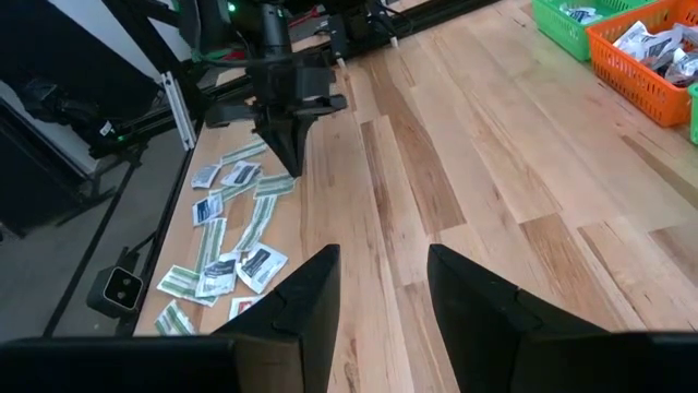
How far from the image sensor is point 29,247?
2.412 m

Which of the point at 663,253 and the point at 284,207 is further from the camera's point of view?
the point at 284,207

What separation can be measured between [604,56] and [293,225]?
0.410 m

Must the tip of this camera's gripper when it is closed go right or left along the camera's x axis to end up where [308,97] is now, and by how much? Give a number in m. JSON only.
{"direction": "left", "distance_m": 0.063}

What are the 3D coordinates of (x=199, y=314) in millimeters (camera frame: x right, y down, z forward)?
(-176, 134, 396)

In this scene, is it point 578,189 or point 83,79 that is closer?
point 578,189

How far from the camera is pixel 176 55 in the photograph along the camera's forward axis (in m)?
0.663

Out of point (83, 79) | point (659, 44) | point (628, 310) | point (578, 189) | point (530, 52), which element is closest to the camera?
point (628, 310)

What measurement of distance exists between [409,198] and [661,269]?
22.9 cm

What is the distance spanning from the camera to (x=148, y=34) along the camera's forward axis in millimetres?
609

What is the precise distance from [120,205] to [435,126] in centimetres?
253.9

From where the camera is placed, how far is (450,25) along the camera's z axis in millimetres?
641

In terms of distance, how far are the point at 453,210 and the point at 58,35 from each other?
3353 millimetres

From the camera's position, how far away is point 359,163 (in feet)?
1.564

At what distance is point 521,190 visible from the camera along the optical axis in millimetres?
364

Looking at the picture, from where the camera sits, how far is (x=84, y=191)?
100.20 inches

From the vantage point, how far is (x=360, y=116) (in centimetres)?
54.8

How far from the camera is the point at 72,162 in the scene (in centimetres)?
252.3

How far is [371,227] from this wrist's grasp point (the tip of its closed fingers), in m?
0.290

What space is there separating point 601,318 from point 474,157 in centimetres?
20.8

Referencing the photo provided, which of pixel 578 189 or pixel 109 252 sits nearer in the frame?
pixel 578 189

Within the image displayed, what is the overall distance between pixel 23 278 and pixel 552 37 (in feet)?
9.843

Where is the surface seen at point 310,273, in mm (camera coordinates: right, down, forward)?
(-11, 18, 83)

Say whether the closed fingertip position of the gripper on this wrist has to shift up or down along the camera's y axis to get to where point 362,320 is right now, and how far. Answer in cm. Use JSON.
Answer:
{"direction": "down", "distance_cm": 9.7}

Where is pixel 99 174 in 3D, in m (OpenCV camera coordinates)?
(-2.016, -0.174, 2.756)

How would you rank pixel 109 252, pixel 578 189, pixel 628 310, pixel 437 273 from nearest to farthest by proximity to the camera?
pixel 437 273 < pixel 628 310 < pixel 578 189 < pixel 109 252

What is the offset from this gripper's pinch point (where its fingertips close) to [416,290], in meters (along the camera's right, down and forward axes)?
(0.046, 0.070, 0.221)
